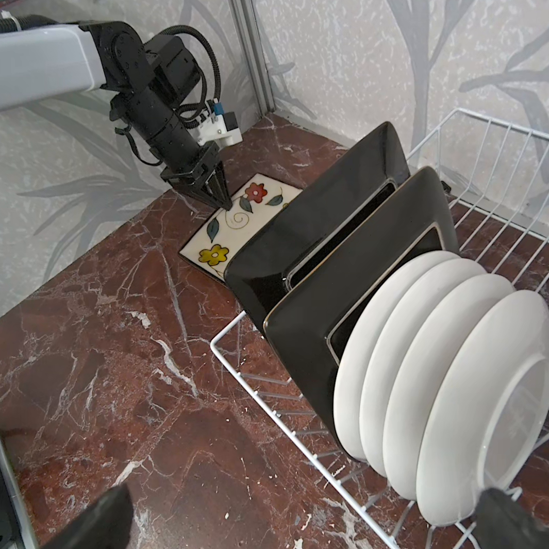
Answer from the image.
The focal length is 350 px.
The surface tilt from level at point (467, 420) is 49 degrees.
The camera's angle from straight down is 40 degrees.
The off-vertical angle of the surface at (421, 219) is 44 degrees.
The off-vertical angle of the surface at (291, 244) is 43 degrees.
